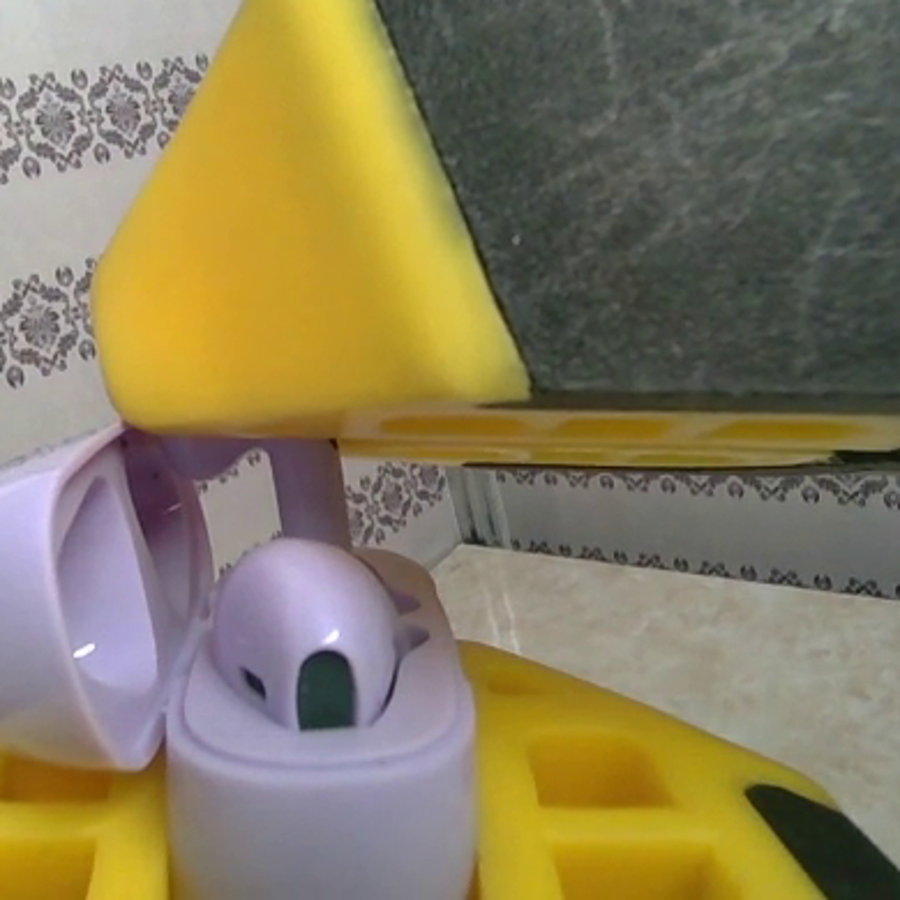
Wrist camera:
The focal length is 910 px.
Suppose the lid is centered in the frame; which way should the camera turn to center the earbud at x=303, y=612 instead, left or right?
Right.
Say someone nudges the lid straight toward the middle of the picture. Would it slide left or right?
Right.
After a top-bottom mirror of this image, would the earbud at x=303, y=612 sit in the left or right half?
Left.
